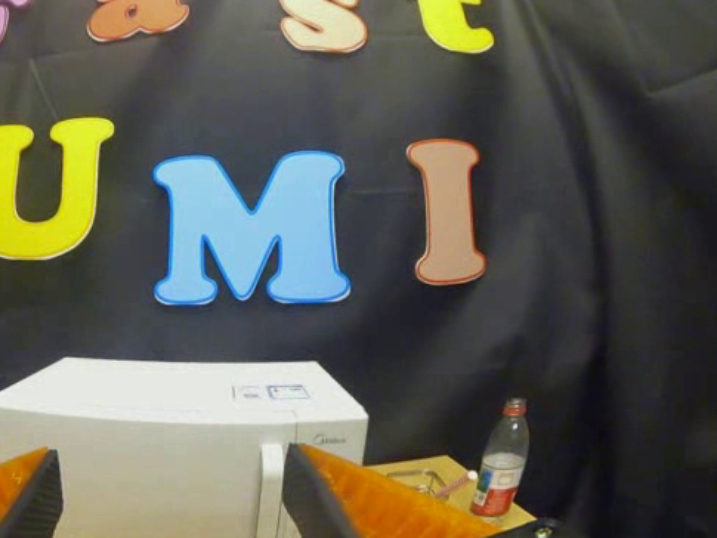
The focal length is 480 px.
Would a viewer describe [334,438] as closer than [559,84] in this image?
Yes

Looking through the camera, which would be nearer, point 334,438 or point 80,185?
point 334,438

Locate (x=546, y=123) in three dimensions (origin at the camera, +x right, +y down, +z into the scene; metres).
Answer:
(0.408, -0.319, 0.901)

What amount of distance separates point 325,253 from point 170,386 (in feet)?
1.36

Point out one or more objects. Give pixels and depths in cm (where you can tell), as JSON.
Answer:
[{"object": "white microwave", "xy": [164, 457], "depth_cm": 40.2}, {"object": "clear bottle", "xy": [501, 457]}]

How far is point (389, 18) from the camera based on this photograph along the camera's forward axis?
0.92m

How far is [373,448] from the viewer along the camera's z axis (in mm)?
828

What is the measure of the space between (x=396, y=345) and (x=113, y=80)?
789mm

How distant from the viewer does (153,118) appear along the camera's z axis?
2.637 feet

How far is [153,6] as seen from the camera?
2.720 feet

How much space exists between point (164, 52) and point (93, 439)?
0.83m

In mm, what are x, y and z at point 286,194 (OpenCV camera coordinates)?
(-123, -150, 837)

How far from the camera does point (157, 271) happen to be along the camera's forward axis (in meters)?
0.78

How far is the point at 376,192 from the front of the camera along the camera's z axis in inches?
34.15

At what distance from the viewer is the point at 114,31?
2.646ft

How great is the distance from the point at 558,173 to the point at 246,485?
2.678 ft

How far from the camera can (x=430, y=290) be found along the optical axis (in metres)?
0.87

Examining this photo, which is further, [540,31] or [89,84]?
[540,31]
